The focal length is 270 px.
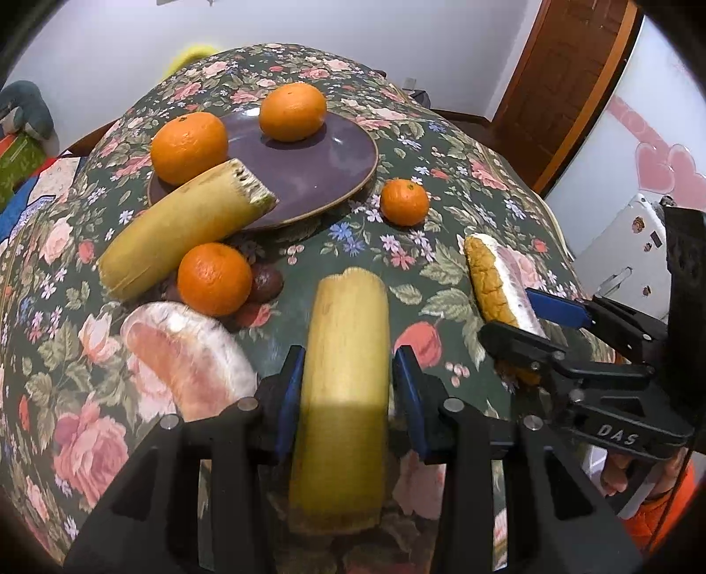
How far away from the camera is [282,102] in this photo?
0.625 ft

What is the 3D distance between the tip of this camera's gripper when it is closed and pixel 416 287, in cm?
5.7

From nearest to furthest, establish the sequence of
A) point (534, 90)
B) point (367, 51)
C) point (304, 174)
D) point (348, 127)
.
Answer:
1. point (304, 174)
2. point (348, 127)
3. point (367, 51)
4. point (534, 90)

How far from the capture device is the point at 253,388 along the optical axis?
9.7cm

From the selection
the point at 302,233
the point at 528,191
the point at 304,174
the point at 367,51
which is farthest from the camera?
the point at 367,51

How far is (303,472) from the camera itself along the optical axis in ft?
0.234

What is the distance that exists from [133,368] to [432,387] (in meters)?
0.146

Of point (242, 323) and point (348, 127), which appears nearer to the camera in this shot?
point (242, 323)

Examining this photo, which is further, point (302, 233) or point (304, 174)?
point (304, 174)

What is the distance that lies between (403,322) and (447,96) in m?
2.104

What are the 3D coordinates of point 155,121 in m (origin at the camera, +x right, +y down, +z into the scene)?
(-0.274, -0.225, 0.247)

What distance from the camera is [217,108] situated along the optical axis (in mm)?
299

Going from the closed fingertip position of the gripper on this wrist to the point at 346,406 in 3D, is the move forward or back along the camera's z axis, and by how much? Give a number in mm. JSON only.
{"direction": "back", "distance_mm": 47}

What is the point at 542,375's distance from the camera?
103 millimetres

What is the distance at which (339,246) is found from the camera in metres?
0.163

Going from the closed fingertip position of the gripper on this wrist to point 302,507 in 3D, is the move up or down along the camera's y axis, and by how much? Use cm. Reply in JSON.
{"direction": "down", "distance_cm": 3.6}

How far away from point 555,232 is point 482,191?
0.441ft

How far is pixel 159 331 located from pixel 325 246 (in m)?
0.107

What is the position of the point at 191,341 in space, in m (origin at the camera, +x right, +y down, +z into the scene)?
(-0.072, 0.025, 0.103)

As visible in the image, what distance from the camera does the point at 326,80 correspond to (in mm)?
394

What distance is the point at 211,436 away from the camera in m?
0.061

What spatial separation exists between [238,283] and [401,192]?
0.374 feet

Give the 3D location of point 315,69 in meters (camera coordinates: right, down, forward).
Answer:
(-0.078, -0.437, 0.418)

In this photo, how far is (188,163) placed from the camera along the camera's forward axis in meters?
0.154

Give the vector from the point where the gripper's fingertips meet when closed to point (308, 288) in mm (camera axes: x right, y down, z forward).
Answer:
(-24, -33, 16)

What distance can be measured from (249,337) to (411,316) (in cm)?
8.6

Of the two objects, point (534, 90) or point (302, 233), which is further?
point (534, 90)
